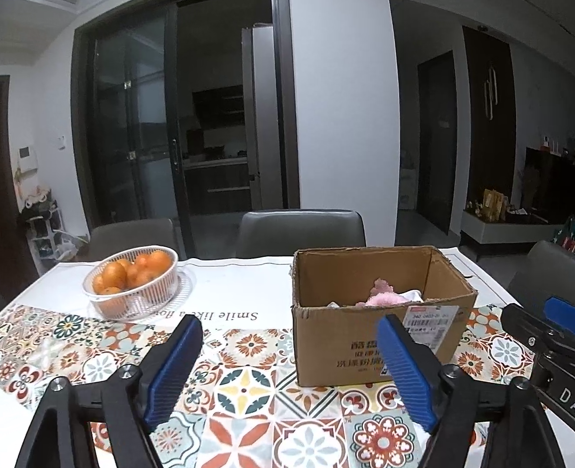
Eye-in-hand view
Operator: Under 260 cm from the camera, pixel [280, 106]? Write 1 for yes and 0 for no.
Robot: 1
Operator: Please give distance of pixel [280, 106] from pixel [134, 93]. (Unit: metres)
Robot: 0.986 m
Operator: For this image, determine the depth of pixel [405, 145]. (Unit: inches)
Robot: About 129.5 in.
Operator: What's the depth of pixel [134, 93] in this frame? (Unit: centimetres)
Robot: About 137.7 cm from the camera.
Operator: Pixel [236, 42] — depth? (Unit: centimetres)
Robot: About 279.0 cm from the camera.
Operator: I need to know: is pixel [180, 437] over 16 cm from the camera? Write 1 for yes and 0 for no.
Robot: 1
